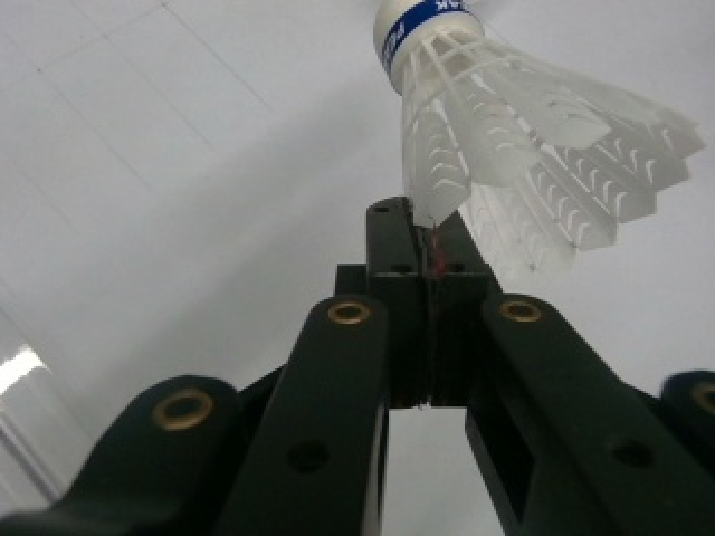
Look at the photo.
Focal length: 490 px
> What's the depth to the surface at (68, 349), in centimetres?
17.2
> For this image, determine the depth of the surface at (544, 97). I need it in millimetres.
93
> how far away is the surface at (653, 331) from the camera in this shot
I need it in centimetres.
20.3
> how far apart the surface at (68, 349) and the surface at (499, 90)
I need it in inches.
6.4
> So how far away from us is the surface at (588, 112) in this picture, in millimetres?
92
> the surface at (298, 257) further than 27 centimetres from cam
nope
